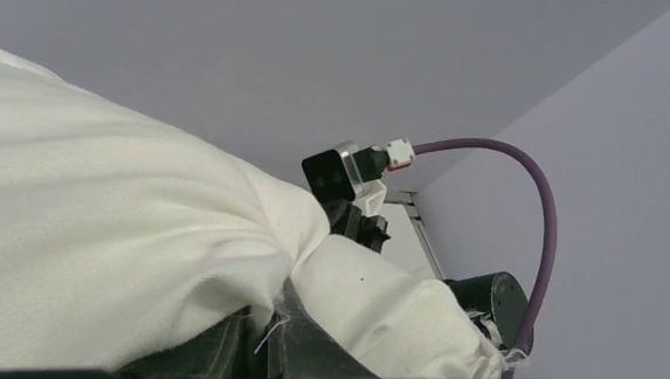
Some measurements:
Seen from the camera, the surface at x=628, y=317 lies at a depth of 71.1 centimeters.
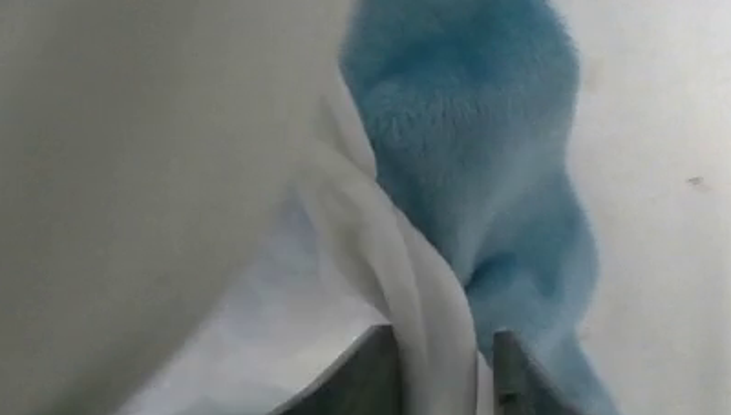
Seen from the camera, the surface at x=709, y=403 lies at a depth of 22.4 centimeters.
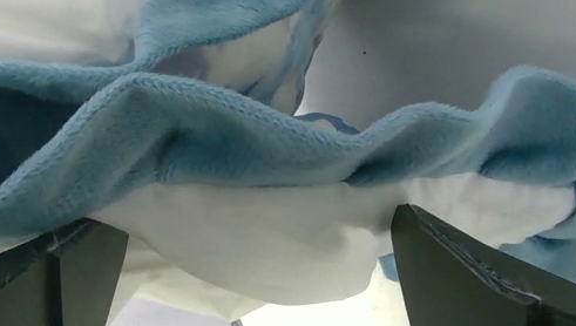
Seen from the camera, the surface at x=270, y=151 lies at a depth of 11.6 centimeters.
